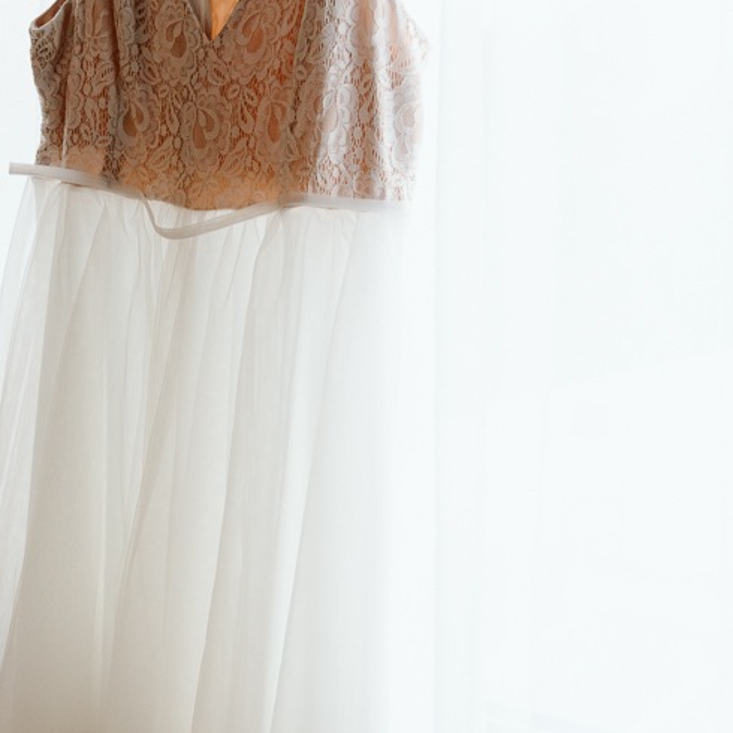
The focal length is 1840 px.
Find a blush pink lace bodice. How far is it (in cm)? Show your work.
Location: (234, 38)
Edge pixels: (33, 50), (415, 29)
Apparent span = sqrt((415 - 33)^2 + (50 - 29)^2) = 383 px
Real span: about 42.4 cm
Distance = focal length * real span / apparent span = 1840 * 42.4 / 383 = 203.7 cm
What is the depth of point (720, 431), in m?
1.818
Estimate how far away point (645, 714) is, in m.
1.883
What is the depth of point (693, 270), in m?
1.839
